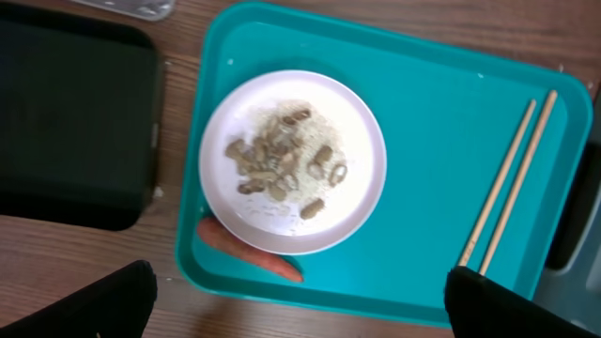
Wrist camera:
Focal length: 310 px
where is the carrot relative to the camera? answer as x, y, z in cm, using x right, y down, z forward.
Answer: (-8.3, 6.8, 30.3)
